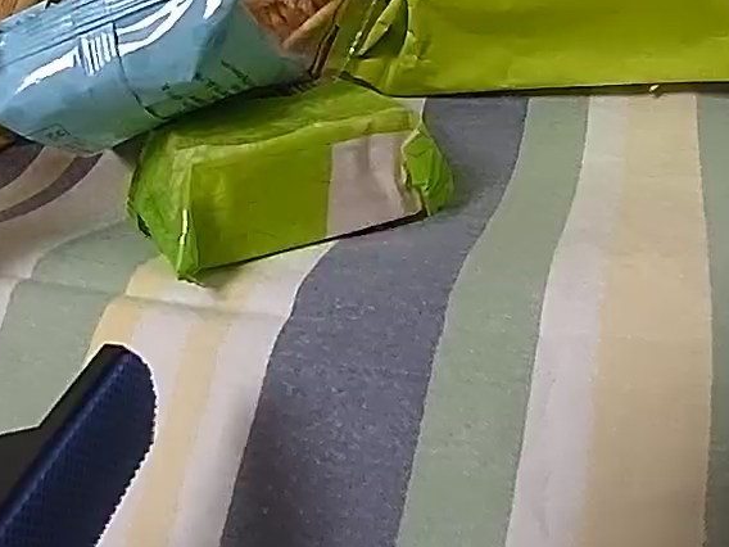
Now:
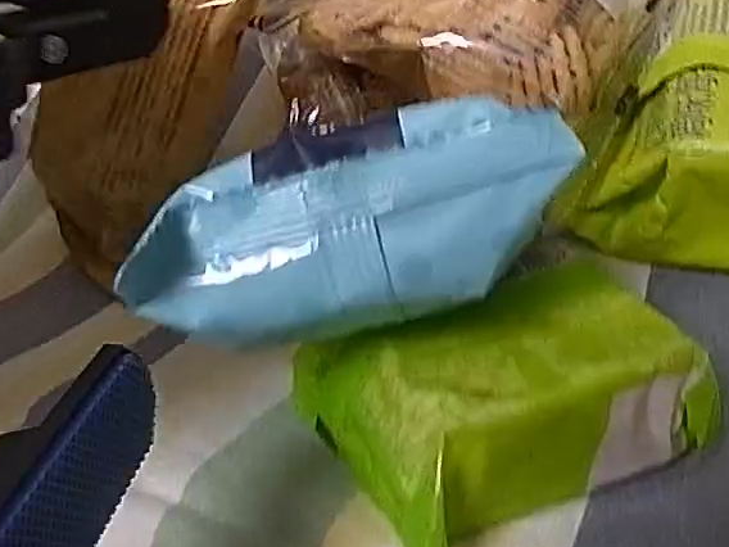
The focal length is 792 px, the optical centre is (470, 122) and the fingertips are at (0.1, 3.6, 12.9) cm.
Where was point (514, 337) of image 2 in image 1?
[269, 121]
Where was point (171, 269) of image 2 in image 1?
out of view
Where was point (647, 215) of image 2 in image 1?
[405, 50]
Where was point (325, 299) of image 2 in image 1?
[78, 86]
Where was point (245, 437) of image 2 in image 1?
[87, 236]
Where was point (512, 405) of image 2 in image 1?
[245, 147]
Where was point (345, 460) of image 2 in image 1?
[149, 233]
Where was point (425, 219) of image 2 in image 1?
[146, 23]
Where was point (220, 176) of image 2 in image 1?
[31, 16]
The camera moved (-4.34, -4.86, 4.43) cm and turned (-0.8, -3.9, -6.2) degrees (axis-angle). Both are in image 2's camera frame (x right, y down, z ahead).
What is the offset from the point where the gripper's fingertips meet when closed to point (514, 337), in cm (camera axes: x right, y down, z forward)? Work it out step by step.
Same point in image 1: (269, 121)
Lens distortion: small
Corrected for the turn = (269, 121) rotated by (0.8, 3.9, 6.2) degrees = (327, 92)
Shift in y = 92 - 337 = -245 px
Pixels from centre = 92 - 122 = -30 px
Depth = (focal length · move down - pixels from centre · move ahead) / shift = (792 · (-4.86) - (-30) · 4.43) / (-245) = (-3849.12 - (-132.9)) / (-245) = -3716.22 / (-245) = 15.2 cm
Right of the camera = (x - centre x) · depth / focal length = (514 - 470) · 15.2 / 792 = 0.8 cm
Down from the camera = (y - centre y) · depth / focal length = (337 - 122) · 15.2 / 792 = 4.1 cm
From the fingertips = (right, down, depth) - fingertips = (0.8, 4.1, 15.2) - (0.1, 3.6, 12.9) = (0.7, 0.5, 2.3) cm
Would closing now pinch that exact spot? no
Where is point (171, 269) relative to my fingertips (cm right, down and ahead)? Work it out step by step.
Same point in image 1: out of view, so can't triangulate
Estimated depth ≈ 12.3 cm
Right of the camera ≈ -5.0 cm
Down from the camera ≈ 2.4 cm
From the fingertips = (right, down, depth) - fingertips = (-5.0, 2.4, 12.3) - (0.1, 3.6, 12.9) = (-5.1, -1.2, -0.6) cm
Would closing now pinch that exact spot? no
